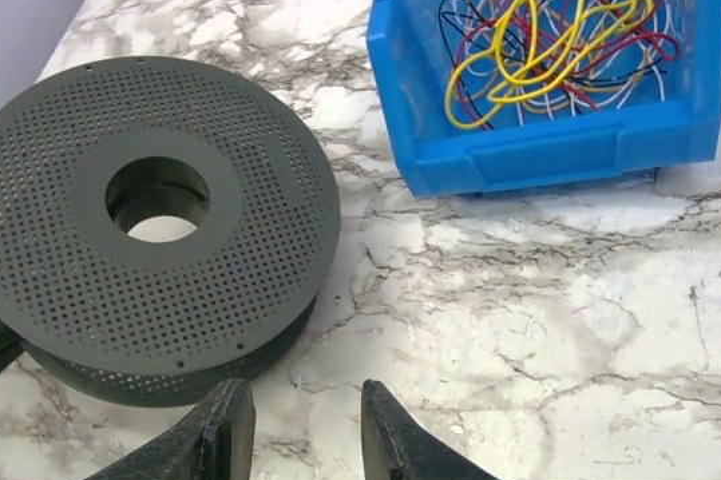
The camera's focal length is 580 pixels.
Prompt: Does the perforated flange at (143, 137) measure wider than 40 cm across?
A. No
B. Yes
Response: A

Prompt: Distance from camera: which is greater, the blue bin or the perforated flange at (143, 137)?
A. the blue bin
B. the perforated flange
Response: B

